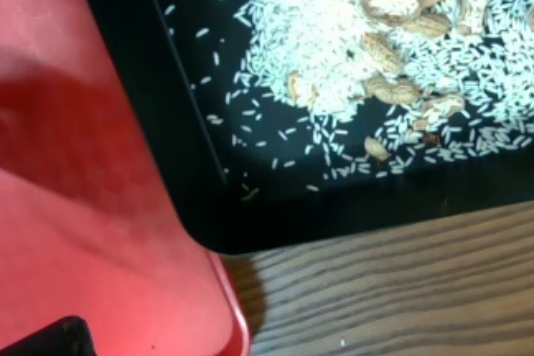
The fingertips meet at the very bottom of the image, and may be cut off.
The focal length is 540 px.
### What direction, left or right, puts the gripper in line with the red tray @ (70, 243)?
left

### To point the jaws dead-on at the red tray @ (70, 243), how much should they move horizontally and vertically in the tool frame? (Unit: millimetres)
left: 172 and down: 117

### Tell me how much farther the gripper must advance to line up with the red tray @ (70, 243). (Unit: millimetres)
199

